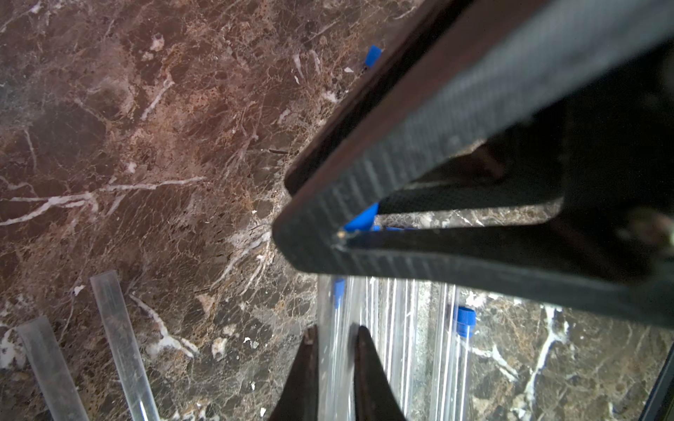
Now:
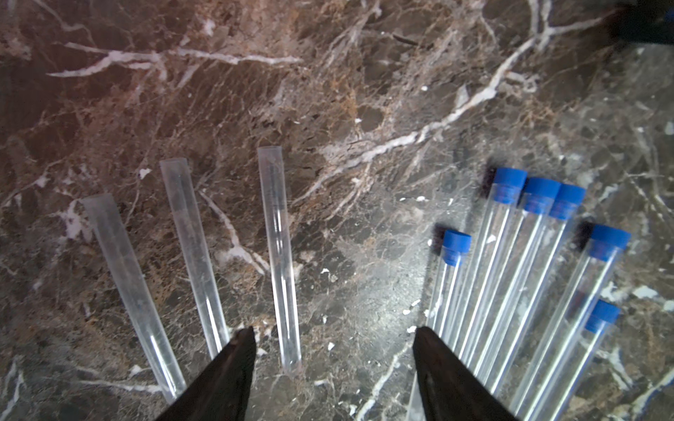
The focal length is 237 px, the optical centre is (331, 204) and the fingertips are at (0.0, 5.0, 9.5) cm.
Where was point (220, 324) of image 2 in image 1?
[154, 418]
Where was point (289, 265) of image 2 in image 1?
[214, 341]
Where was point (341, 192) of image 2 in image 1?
[250, 268]
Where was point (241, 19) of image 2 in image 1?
[156, 158]
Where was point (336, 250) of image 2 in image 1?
[253, 318]
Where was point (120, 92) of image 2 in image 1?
[58, 227]
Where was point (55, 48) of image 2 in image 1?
[1, 204]
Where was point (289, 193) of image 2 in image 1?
[207, 279]
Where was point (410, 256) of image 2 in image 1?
[315, 309]
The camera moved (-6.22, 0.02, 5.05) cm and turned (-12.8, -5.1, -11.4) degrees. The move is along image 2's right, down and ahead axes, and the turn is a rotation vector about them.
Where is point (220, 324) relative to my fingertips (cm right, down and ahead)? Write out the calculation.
Match in image 1: (154, 418)
Lens distortion: small
Corrected for the turn = (154, 418) rotated by (12.8, 5.1, 11.4) degrees = (179, 300)
Disparity in x = 179 − 220 = -41 px
Pixels from centre = 179 − 331 = -152 px
Depth = (focal length × move right − pixels from centre × move ahead) ÷ disparity = (237 × (-6.22) − (-152) × 5.05) ÷ (-41) = (-1474.14 − (-767.6)) ÷ (-41) = -706.54 ÷ (-41) = 17.2 cm
Right of the camera ≈ -8.0 cm
Down from the camera ≈ 8.1 cm
From the fingertips = (right, down, depth) − fingertips = (-8.0, 8.1, 17.2) − (0.0, 5.0, 9.5) = (-8.0, 3.1, 7.7) cm
Would the fingertips close on that exact spot? no
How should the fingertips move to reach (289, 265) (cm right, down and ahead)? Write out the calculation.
Match in image 1: (214, 341)
Lens distortion: small
Corrected for the turn = (214, 341) rotated by (12.8, 5.1, 11.4) degrees = (231, 254)
Disparity in x = 231 − 289 = -58 px
Pixels from centre = 231 − 331 = -100 px
Depth = (focal length × move right − pixels from centre × move ahead) ÷ disparity = (237 × (-6.22) − (-100) × 5.05) ÷ (-58) = (-1474.14 − (-505)) ÷ (-58) = -969.14 ÷ (-58) = 16.7 cm
Right of the camera ≈ -3.0 cm
Down from the camera ≈ 4.0 cm
From the fingertips = (right, down, depth) − fingertips = (-3.0, 4.0, 16.7) − (0.0, 5.0, 9.5) = (-3.0, -1.0, 7.2) cm
Would the fingertips close on that exact spot? no
